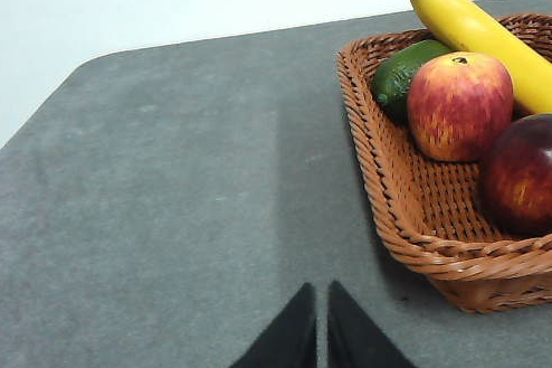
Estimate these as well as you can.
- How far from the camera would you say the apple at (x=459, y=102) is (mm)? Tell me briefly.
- From the lens, the apple at (x=459, y=102) is about 316 mm away.
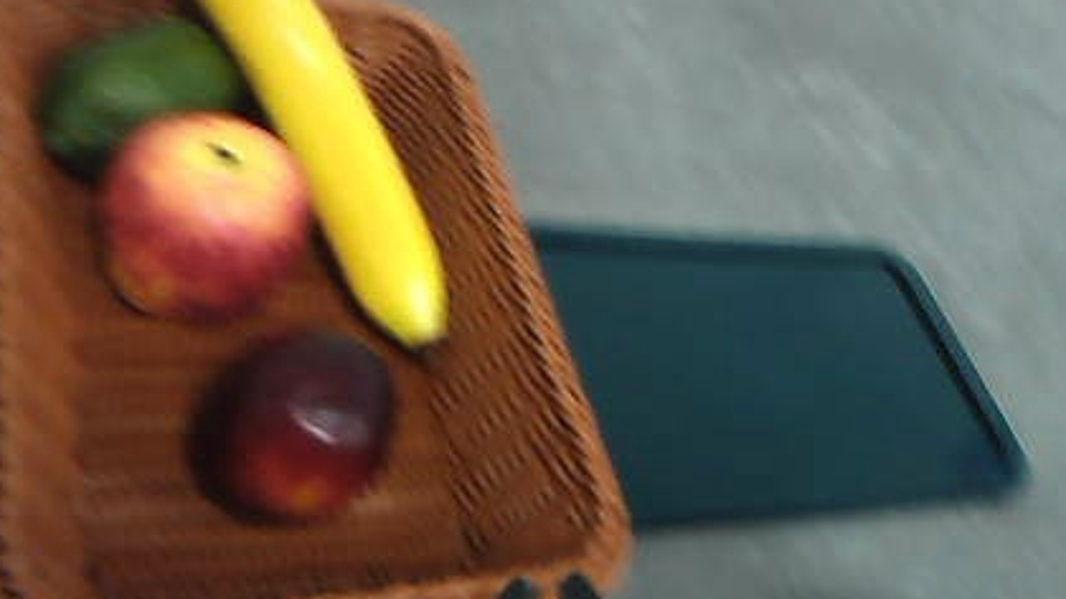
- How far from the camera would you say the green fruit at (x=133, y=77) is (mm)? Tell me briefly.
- From the lens, the green fruit at (x=133, y=77) is about 417 mm away.
